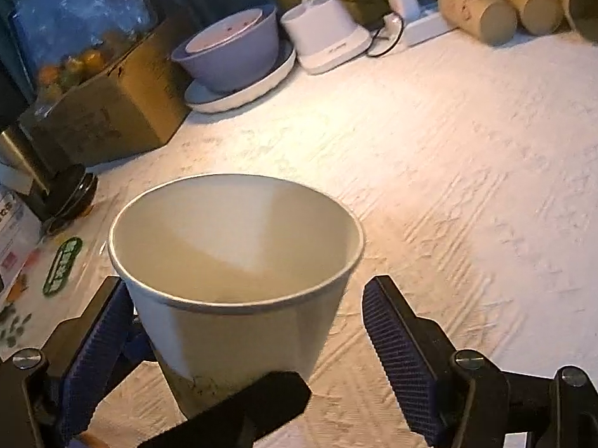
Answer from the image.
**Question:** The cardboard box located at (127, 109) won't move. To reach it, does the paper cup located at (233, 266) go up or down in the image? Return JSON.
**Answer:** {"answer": "up"}

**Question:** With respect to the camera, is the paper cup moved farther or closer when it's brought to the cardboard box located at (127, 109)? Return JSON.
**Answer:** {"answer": "farther"}

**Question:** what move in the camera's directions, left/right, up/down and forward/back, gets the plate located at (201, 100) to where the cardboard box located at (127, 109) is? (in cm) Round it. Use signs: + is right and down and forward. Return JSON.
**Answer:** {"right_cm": -9, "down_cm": 2, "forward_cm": -5}

